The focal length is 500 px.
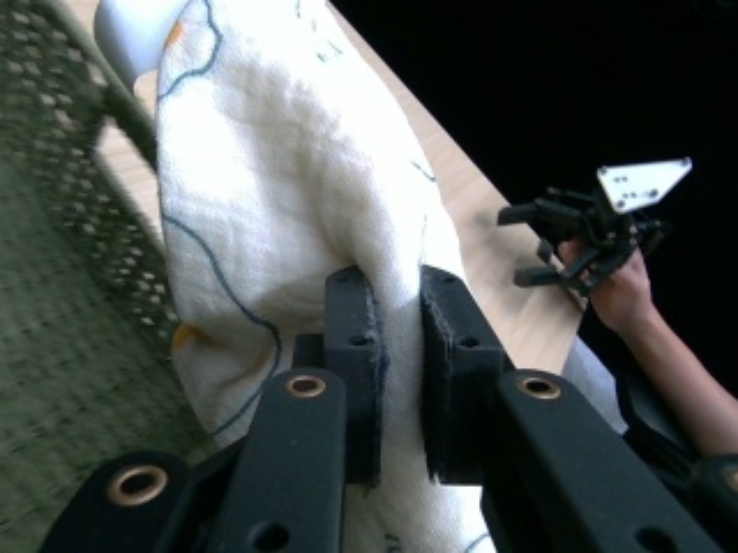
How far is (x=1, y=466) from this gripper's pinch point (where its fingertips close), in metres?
0.20

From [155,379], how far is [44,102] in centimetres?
14.9

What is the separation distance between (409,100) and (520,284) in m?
0.29

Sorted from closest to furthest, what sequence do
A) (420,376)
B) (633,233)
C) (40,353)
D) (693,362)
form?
(420,376), (40,353), (633,233), (693,362)

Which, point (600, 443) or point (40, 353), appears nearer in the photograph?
point (600, 443)

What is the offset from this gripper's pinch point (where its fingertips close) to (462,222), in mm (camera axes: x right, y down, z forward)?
(100, -68, 452)

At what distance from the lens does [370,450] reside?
3.18 inches

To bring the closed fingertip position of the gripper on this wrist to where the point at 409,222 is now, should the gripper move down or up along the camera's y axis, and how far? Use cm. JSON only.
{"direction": "up", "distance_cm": 1.8}

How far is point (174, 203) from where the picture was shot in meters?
0.11

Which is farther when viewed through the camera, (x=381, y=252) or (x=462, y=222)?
(x=462, y=222)

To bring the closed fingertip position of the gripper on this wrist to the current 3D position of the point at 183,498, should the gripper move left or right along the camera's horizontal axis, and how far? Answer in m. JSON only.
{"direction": "left", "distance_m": 0.025}

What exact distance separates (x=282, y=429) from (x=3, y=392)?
0.22 metres

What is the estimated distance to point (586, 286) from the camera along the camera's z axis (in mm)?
512

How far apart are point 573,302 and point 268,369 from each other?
0.57 metres

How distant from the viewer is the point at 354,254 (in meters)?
0.10

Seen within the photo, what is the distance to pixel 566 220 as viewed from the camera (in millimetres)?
541

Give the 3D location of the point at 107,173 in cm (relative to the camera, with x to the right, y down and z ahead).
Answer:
(-12.4, -4.9, 23.2)

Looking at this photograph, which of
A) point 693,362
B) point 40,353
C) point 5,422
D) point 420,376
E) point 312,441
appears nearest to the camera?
point 312,441

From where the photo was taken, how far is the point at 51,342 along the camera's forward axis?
0.24 m

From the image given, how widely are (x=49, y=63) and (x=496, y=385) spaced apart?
24.7 cm

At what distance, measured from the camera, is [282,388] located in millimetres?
70

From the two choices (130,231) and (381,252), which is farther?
(130,231)

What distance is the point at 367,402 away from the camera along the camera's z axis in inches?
3.13

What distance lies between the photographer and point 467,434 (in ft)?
0.26

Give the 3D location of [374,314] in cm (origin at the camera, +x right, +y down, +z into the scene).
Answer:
(0.1, 0.7, 8.9)

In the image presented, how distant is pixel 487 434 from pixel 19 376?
0.770 ft

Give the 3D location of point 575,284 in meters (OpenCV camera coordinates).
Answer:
(0.208, 0.008, 0.513)
